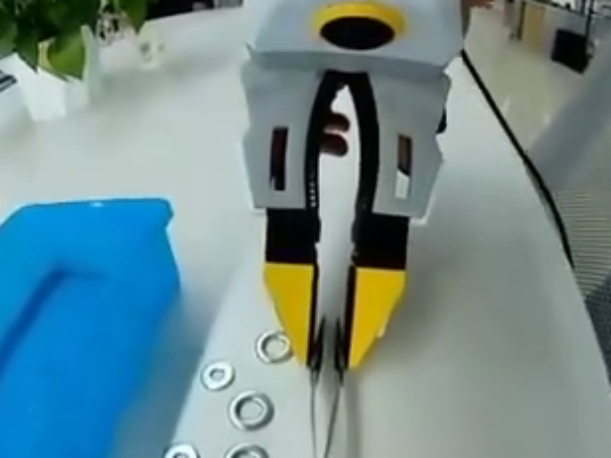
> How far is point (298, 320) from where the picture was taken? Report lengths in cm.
Maybe 17.3 cm.
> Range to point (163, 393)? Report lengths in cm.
About 17.8 cm from the camera.
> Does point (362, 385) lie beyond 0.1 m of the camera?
yes
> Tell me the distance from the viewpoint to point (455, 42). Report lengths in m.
0.130 m.
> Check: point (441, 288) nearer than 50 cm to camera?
yes
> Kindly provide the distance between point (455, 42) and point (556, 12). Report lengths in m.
Roughly 5.607 m.
